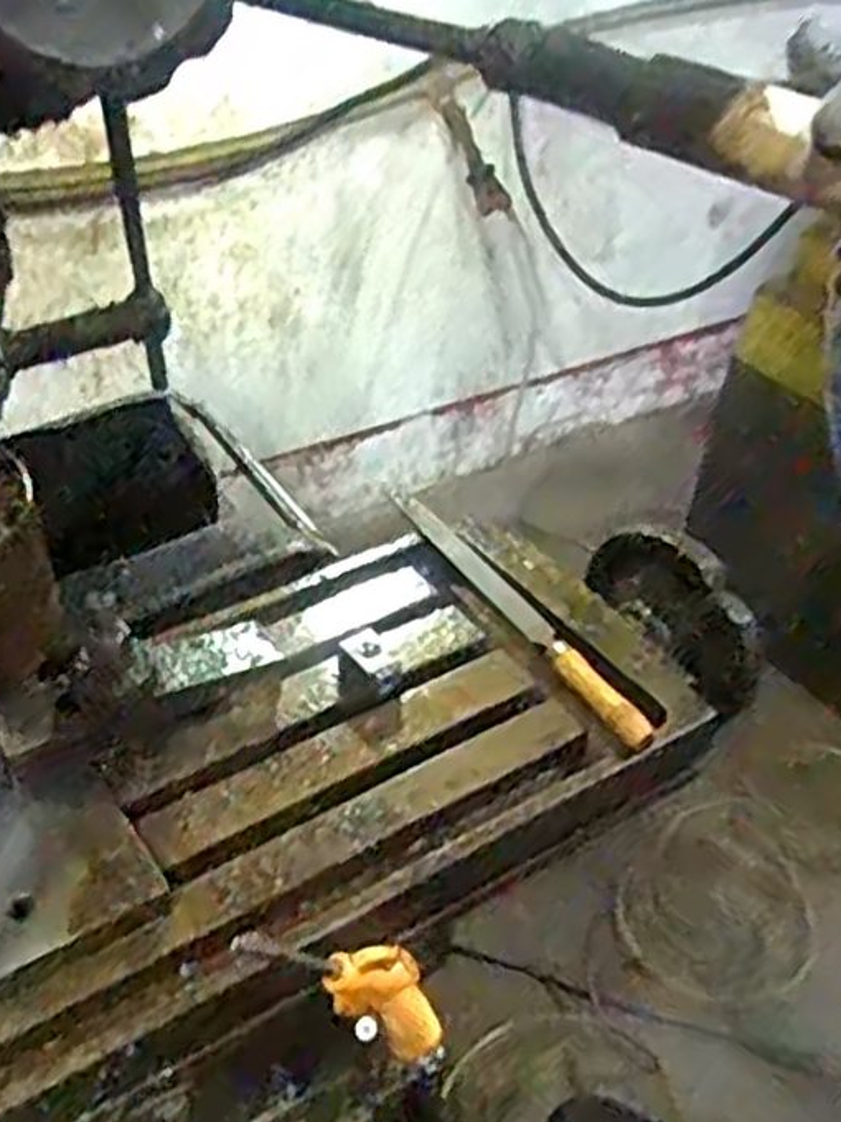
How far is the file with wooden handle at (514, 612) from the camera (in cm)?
68.7
